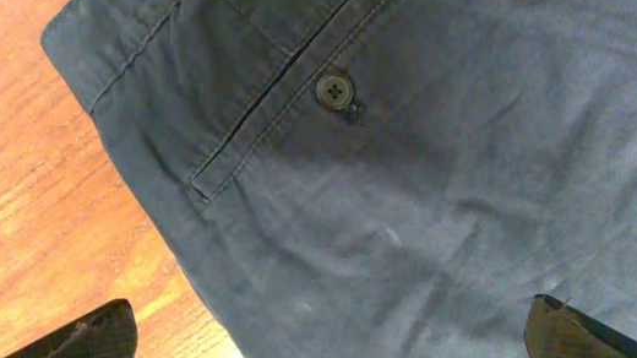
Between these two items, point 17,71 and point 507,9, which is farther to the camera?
point 17,71

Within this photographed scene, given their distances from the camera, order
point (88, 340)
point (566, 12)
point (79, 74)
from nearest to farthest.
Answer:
point (88, 340)
point (566, 12)
point (79, 74)

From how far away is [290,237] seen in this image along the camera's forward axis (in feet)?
0.559

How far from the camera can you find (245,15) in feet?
0.551

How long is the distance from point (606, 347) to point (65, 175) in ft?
0.709

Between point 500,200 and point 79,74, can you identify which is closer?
point 500,200

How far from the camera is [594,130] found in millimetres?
150

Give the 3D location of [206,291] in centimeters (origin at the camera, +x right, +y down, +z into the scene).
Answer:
(-5.0, 5.1, 17.9)

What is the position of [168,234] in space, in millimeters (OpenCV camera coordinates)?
(-68, 25, 180)

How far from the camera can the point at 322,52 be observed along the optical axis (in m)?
0.165

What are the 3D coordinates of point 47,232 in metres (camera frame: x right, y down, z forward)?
(-0.132, 0.026, 0.195)

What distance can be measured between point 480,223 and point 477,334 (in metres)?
0.046

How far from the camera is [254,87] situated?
16.9 centimetres

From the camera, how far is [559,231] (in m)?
0.154

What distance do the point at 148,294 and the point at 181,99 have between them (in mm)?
95

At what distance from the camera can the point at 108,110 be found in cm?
17.7

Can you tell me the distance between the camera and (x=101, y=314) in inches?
3.41

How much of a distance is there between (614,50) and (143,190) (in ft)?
0.660

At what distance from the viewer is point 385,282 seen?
16.5 centimetres

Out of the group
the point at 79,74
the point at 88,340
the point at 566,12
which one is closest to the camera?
the point at 88,340

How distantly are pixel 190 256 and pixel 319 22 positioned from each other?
11.6 centimetres

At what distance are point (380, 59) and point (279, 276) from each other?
0.330ft
